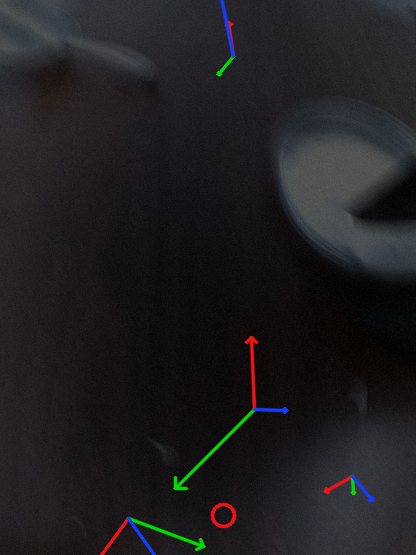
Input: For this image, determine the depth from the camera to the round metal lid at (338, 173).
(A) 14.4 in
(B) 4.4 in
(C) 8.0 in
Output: B
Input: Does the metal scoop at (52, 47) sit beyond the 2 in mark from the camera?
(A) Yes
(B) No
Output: A
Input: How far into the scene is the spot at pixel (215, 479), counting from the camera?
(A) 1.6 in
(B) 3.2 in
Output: B
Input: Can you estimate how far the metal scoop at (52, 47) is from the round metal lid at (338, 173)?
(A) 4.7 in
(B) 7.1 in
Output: B
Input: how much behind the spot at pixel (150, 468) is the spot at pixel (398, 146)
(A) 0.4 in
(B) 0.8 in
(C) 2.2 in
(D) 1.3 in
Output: D
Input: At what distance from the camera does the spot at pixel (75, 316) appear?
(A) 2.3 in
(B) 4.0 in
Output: B
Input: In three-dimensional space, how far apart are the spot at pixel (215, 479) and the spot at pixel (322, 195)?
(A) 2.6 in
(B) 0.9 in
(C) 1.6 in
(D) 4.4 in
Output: D
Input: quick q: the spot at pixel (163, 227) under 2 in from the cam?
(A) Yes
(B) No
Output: B
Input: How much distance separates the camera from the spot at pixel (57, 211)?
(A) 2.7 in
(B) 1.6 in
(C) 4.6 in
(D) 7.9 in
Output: C
